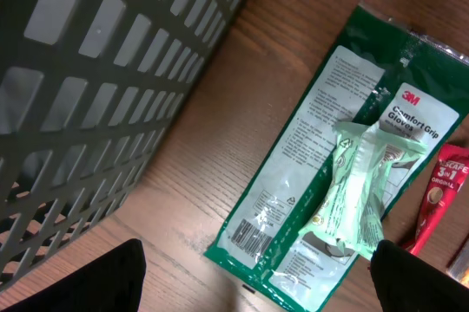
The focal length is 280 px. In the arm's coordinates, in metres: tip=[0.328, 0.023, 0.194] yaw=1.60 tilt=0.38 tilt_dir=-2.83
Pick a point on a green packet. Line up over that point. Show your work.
Green packet: pixel (345, 224)
Spot straight below the gripper: (275, 172)
Error right in the image: about 0.063 m
Error up in the image: about -0.039 m
Image right, in the arm's axes = (cos(yaw), sin(yaw)) = (cos(1.60), sin(1.60)) = (-0.029, 1.000)
Image up, in the arm's axes = (-sin(yaw), cos(yaw)) = (-1.000, -0.029)
Move = error right * image right + error up * image up = 0.063 * (-0.029, 1.000) + (-0.039) * (-1.000, -0.029) = (0.037, 0.064) m
Target = tip + move = (0.328, 0.023) + (0.037, 0.064) = (0.365, 0.087) m
Length of the move = sqrt(0.037^2 + 0.064^2) = 0.074 m
Already lined up (within 0.02 m)? 0.074 >= 0.02, so no
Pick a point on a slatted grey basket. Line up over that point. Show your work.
Slatted grey basket: pixel (90, 63)
Spot straight below the gripper: (275, 172)
Error right in the image: about -0.070 m
Error up in the image: about 0.069 m
Image right, in the arm's axes = (cos(yaw), sin(yaw)) = (cos(1.60), sin(1.60)) = (-0.029, 1.000)
Image up, in the arm's axes = (-sin(yaw), cos(yaw)) = (-1.000, -0.029)
Move = error right * image right + error up * image up = -0.070 * (-0.029, 1.000) + 0.069 * (-1.000, -0.029) = (-0.067, -0.072) m
Target = tip + move = (0.328, 0.023) + (-0.067, -0.072) = (0.261, -0.049) m
Length of the move = sqrt((-0.067)^2 + (-0.072)^2) = 0.098 m
Already lined up (within 0.02 m)? 0.098 >= 0.02, so no
